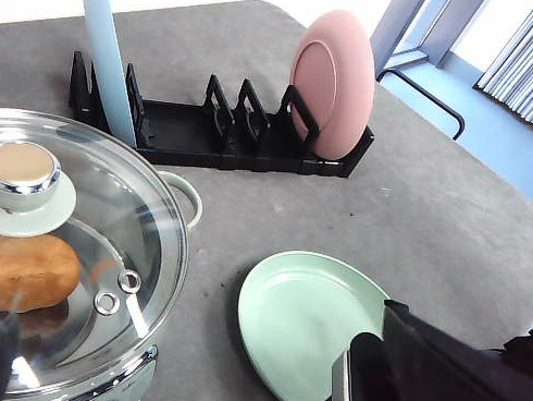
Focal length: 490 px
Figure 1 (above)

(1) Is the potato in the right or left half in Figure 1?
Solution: left
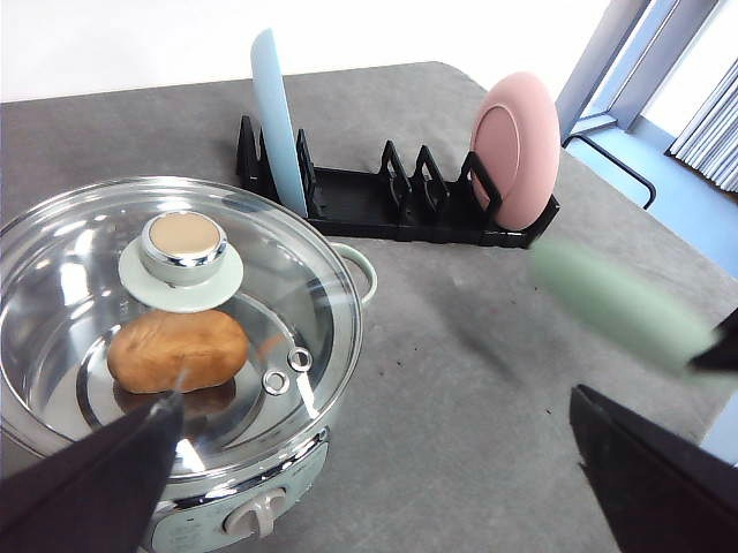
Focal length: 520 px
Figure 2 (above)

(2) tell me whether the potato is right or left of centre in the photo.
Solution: left
